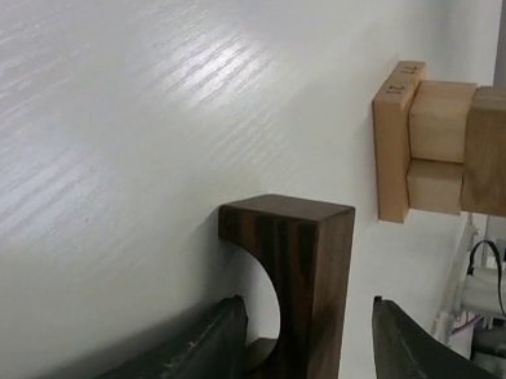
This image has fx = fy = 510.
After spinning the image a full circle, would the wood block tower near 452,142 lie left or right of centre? right
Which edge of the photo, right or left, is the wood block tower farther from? left
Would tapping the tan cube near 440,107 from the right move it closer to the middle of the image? yes
